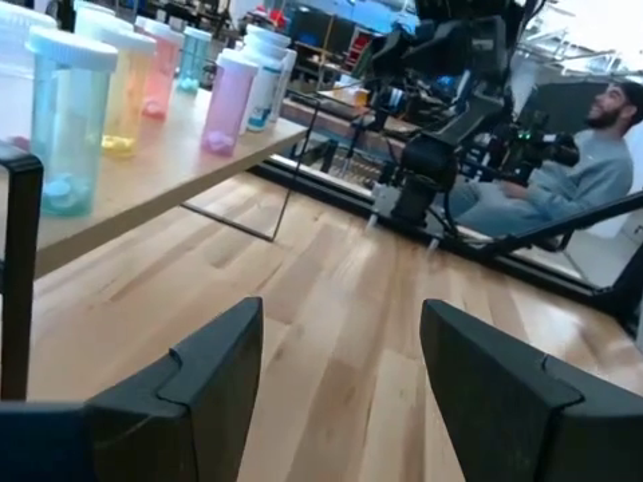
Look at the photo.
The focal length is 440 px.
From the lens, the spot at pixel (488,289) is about 63.6 centimetres away.
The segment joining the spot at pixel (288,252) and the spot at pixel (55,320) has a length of 27.5 centimetres.
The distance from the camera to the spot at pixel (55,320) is 30.7 centimetres.
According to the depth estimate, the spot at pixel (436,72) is 53.8 centimetres from the camera.
